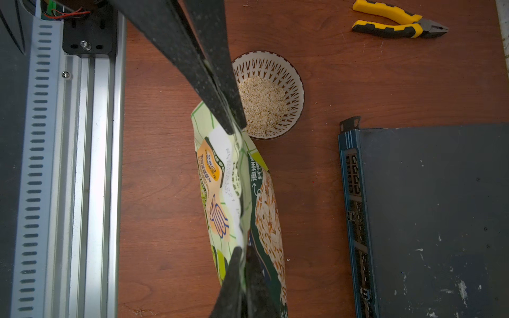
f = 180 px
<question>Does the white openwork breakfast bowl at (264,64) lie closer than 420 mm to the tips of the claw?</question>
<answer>yes</answer>
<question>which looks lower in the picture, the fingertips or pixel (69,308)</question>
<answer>pixel (69,308)</answer>
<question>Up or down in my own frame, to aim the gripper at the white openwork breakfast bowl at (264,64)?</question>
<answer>up</answer>
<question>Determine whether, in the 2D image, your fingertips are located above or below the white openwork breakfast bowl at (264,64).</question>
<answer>below</answer>
